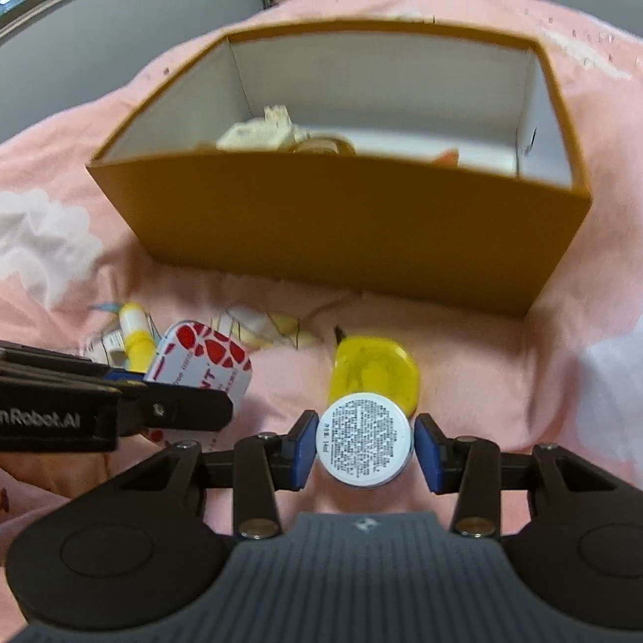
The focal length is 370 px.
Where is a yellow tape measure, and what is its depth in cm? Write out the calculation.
Pixel: (374, 370)
Edge pixels: (332, 368), (420, 380)
Span in the image = sqrt((420 - 332)^2 + (380 - 368)^2) = 89 px
True span: about 4.9 cm
Distance from the camera = focal length * true span / span in the image = 370 * 4.9 / 89 = 20.4 cm
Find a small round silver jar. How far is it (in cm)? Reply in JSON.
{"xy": [364, 440], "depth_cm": 12.7}
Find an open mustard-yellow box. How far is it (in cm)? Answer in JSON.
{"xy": [344, 223], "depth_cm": 18.8}
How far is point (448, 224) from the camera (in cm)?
17.1
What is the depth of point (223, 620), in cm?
3.4
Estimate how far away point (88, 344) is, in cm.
21.7
